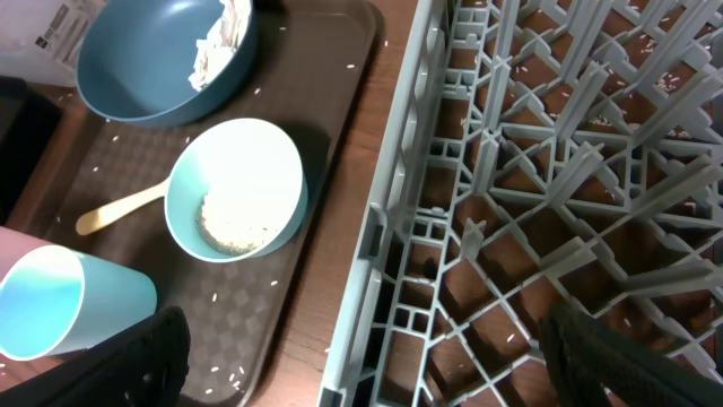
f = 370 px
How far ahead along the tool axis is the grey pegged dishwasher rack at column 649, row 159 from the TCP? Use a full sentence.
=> Depth-wise, along the approach, the grey pegged dishwasher rack lies in front of the fingers by 7.0 inches.
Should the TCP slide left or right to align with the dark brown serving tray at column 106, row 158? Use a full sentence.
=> To line up with the dark brown serving tray, the gripper must shift left.
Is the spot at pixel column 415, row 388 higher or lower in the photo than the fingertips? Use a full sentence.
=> In the photo, the spot at pixel column 415, row 388 appears lower than the fingertips.
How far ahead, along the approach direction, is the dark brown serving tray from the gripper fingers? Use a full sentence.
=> The along-axis distance from the fingertips to the dark brown serving tray works out to 11.9 inches.
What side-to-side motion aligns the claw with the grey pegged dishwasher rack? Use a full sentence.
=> Lining my fingers up with the grey pegged dishwasher rack takes a sideways move of 8.2 inches right.
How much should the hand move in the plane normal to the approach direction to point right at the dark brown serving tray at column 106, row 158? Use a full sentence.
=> The alignment correction needed for the dark brown serving tray at column 106, row 158 in the gripper's own frame is 10.8 inches left and 1.9 inches down.
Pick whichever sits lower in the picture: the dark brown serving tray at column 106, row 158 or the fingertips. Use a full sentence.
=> The fingertips are lower in the picture.
